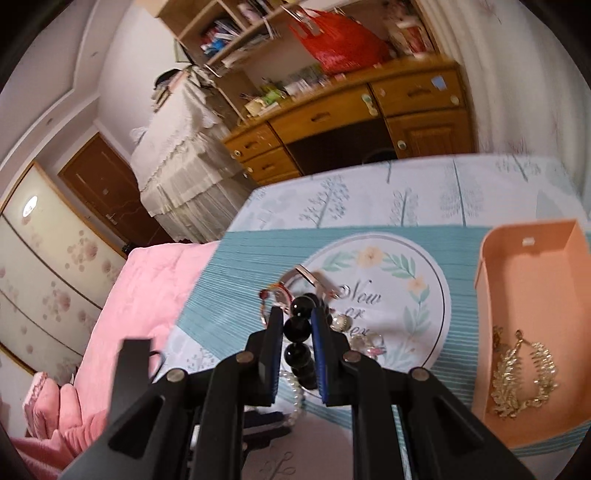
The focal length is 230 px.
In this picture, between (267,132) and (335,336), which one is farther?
(267,132)

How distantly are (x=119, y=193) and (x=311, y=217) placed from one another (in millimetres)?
3448

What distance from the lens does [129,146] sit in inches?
85.38

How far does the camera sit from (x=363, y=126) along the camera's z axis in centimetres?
79.6

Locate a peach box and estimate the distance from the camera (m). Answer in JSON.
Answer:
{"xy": [483, 266], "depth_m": 0.131}

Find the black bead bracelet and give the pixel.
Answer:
(297, 328)

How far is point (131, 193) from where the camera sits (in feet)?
8.550

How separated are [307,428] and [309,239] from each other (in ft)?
0.816

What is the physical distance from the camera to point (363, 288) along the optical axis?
0.774ft

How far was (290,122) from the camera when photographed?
0.881 m

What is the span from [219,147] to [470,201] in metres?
1.337

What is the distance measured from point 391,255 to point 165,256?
1102 millimetres

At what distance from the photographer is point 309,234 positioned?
338 mm

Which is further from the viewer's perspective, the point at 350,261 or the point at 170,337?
the point at 170,337

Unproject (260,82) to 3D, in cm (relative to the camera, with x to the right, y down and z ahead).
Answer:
(-23.9, -114.6, 118.0)

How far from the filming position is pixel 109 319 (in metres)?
1.116

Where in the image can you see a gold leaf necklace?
[525, 380]

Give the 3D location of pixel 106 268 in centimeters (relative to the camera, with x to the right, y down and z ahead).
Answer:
(-224.5, 16.6, 195.9)

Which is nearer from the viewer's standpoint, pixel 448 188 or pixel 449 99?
pixel 448 188

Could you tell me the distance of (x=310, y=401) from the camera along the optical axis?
0.614 ft
